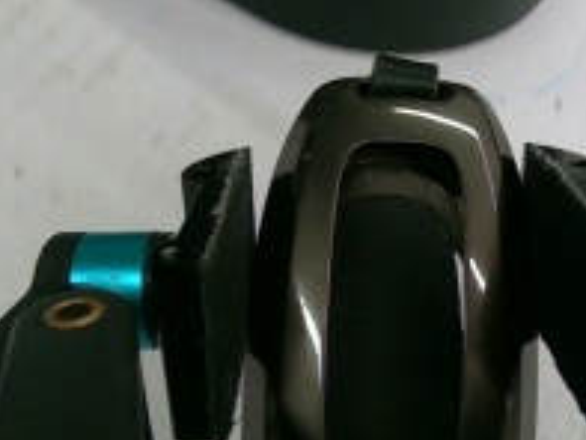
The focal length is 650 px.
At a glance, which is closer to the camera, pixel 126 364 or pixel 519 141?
pixel 126 364

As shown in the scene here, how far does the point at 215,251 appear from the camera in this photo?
82mm

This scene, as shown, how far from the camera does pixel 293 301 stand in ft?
0.31

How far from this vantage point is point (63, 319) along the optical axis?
76 millimetres

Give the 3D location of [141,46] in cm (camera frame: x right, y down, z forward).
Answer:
(-4.6, -5.3, 20.3)

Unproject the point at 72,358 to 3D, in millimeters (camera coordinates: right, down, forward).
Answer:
(-22, 14, 67)

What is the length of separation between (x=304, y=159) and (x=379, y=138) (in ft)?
0.04

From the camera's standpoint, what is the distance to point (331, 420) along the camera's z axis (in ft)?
0.30

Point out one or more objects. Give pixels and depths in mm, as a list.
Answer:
- glossy dark key fob (391, 325): 93 mm

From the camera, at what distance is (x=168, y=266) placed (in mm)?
77

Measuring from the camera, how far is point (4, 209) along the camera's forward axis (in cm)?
17.4

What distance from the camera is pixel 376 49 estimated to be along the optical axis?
20.6 centimetres

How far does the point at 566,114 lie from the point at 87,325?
0.586 ft

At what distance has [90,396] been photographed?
6.2 centimetres

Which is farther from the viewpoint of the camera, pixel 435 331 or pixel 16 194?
pixel 16 194

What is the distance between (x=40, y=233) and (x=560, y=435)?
0.469 feet

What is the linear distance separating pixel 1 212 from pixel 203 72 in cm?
7.0

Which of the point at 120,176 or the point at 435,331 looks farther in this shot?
the point at 120,176
